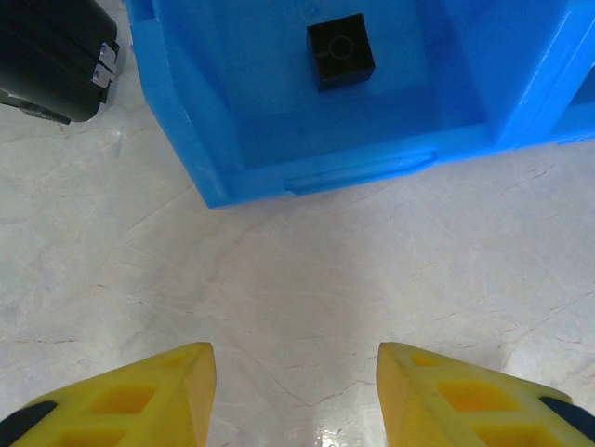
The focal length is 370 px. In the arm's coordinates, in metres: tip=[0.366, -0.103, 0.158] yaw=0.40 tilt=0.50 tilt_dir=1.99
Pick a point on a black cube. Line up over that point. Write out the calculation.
Black cube: at (337, 42)
Going straight down, the gripper lands at: (295, 290)
Gap right in the picture ≈ 0.025 m
Gap up in the picture ≈ 0.143 m
Picture right, in the arm's axes = (cos(yaw), sin(yaw)) = (cos(0.40), sin(0.40)) = (0.921, 0.389)
Picture up, in the arm's axes = (-sin(yaw), cos(yaw)) = (-0.389, 0.921)
Move = gap right * picture right + gap up * picture up = 0.025 * (0.921, 0.389) + 0.143 * (-0.389, 0.921) = (-0.033, 0.141) m
New position = tip + move = (0.366, -0.103) + (-0.033, 0.141) = (0.333, 0.038) m
Distance to move = sqrt((-0.033)^2 + 0.141^2) = 0.145 m
Already lined up (within 0.02 m)? 0.145 >= 0.02, so no
